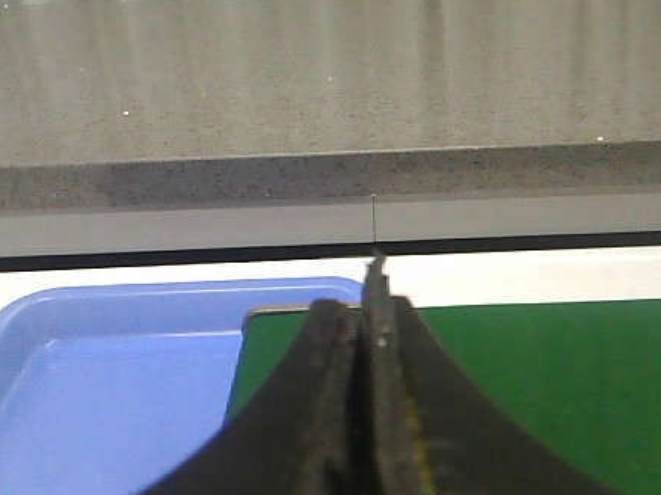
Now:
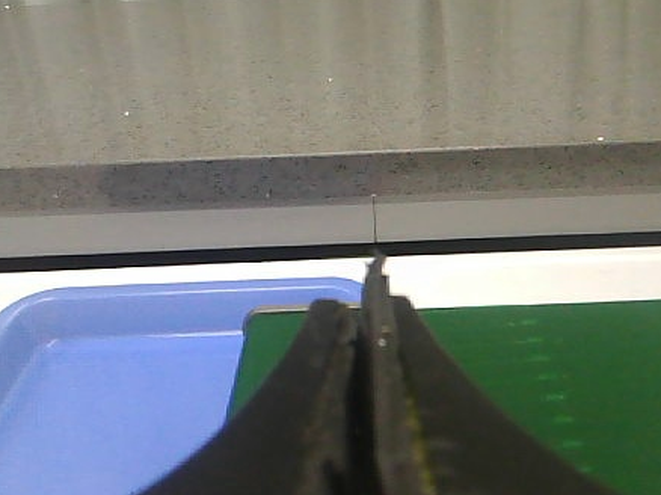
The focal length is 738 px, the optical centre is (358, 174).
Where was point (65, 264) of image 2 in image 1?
[64, 264]
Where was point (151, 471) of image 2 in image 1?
[150, 471]
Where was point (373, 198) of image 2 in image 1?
[373, 197]
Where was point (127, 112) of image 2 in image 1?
[126, 111]
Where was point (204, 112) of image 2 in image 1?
[203, 111]
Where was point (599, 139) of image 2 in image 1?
[599, 139]
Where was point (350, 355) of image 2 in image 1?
on the gripper
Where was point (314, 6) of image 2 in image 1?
[314, 6]
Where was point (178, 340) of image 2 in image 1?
[177, 340]
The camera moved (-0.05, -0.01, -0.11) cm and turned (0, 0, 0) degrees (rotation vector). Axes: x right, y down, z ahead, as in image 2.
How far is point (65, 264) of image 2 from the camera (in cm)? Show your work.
Same point in image 1: (64, 264)
Lens distortion: small
With the camera's turn undone = (64, 264) rotated by (0, 0, 0) degrees = (64, 264)
Shift in x = 64 − 65 = -1 px, too small to triangulate
Estimated depth ≈ 61.9 cm
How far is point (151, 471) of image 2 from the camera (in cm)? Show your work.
Same point in image 1: (150, 471)
Lens distortion: small
With the camera's turn undone = (150, 471) rotated by (0, 0, 0) degrees = (150, 471)
Shift in x = 150 − 151 = -1 px, too small to triangulate
Estimated depth ≈ 41.1 cm
